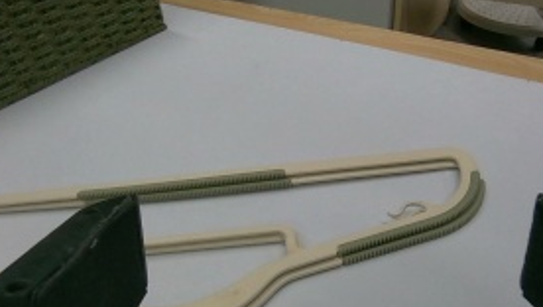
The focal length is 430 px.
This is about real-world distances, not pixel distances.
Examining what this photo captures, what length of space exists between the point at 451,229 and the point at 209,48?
0.35 meters

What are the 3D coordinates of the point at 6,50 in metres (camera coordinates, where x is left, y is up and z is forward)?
(0.252, 0.098, 0.428)

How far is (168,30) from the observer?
1.857ft

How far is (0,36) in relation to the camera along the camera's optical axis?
1.376 ft

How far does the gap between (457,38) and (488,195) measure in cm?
173.2

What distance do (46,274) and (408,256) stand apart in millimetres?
219

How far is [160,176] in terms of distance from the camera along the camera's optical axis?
329mm

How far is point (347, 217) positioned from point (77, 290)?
0.732 ft

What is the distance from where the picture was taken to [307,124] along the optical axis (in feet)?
1.20

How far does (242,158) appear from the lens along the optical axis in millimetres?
337

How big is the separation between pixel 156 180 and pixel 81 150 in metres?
0.09

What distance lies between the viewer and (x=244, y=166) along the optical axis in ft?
1.08

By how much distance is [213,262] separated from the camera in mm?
257

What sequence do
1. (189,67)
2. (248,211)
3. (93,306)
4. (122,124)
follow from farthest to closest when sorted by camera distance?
1. (189,67)
2. (122,124)
3. (248,211)
4. (93,306)

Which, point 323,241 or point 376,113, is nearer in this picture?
point 323,241

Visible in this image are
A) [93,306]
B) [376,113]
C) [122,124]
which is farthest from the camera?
[122,124]

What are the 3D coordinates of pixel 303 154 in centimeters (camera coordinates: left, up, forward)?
(-2.6, -0.1, 33.2)

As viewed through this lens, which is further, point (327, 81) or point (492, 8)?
point (492, 8)

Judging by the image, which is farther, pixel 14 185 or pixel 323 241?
pixel 14 185

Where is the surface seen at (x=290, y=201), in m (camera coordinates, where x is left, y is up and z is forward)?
(-0.013, -0.033, 0.293)

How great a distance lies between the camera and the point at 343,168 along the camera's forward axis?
0.31 m

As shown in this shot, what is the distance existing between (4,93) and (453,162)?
41.6 cm

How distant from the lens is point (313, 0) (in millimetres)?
1688
